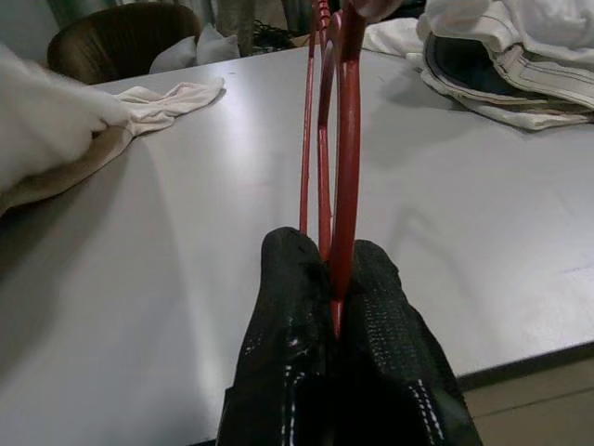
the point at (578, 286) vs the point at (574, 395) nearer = The point at (574, 395).
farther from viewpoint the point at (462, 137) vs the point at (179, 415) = The point at (462, 137).
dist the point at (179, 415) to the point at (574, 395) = 0.178 m.
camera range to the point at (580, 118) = 0.346 m.
